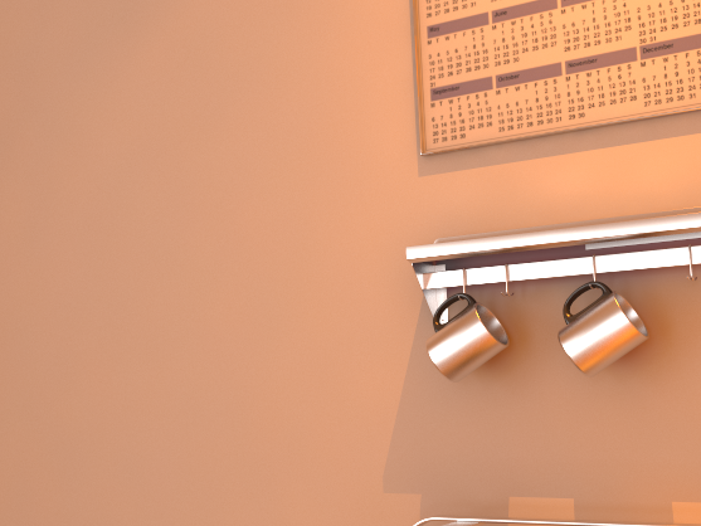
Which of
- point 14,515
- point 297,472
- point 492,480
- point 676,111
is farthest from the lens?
point 14,515

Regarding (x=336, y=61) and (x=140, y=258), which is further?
(x=140, y=258)

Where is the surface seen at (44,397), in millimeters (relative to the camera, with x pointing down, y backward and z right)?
(225, -1896, -513)

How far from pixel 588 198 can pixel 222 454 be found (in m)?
0.68

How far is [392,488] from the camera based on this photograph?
149cm

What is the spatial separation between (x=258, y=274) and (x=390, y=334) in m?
0.25

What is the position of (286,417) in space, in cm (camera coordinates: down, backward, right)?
(22, -160, -9)

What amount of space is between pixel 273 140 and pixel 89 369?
510 millimetres

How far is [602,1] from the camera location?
1356 millimetres

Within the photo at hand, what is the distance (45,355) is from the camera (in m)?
1.90

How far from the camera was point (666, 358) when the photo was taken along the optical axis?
129 cm

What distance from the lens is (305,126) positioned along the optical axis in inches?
63.5

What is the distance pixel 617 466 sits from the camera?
1.32 m

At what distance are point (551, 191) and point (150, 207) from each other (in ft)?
2.28

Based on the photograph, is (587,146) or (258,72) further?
(258,72)

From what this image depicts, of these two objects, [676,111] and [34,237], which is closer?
[676,111]

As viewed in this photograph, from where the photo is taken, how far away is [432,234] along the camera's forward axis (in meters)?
1.48

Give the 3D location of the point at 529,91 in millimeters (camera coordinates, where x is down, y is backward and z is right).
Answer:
(-218, -1405, 227)

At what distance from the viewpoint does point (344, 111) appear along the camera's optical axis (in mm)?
1573

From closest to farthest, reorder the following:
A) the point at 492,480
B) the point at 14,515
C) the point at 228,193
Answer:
1. the point at 492,480
2. the point at 228,193
3. the point at 14,515

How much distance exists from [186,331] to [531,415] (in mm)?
589

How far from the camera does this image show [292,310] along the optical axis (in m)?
1.61

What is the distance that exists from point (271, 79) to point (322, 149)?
15 cm
